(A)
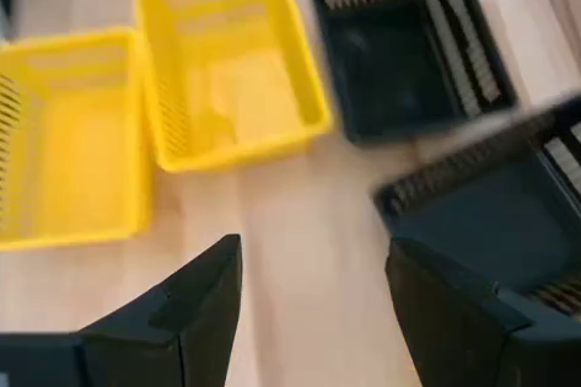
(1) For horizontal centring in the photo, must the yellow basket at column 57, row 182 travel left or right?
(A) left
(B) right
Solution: B
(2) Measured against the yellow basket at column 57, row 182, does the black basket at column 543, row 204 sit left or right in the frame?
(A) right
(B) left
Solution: A
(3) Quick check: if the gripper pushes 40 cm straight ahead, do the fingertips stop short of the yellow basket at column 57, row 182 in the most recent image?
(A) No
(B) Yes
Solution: A
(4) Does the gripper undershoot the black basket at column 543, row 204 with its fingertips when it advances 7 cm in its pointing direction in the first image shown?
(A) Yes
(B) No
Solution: A
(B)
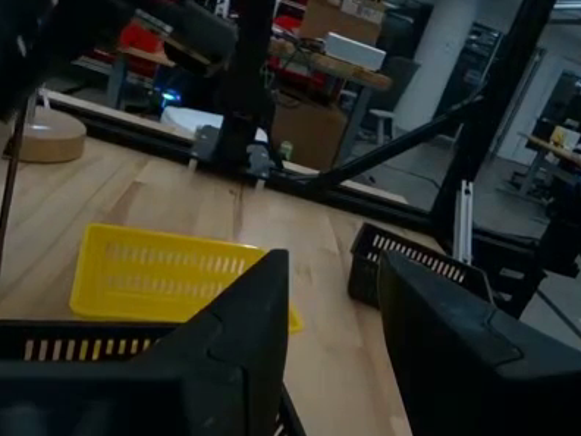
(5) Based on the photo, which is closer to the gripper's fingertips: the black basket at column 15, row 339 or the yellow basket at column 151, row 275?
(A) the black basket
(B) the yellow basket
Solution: A
